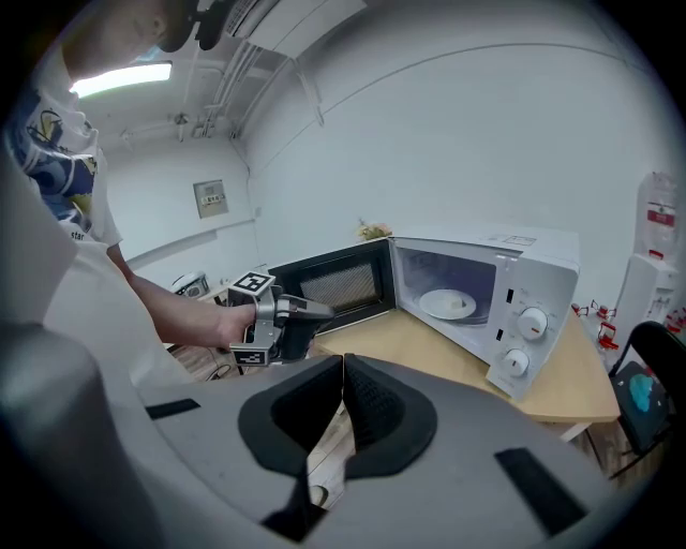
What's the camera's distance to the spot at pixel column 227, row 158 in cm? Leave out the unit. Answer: 198
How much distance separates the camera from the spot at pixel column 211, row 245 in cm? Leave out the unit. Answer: 202
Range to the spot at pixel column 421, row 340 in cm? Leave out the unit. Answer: 37
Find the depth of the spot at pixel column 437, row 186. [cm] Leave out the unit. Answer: 86
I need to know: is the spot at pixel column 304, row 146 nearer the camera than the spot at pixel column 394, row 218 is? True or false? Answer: False.
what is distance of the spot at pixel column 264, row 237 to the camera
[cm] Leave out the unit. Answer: 241
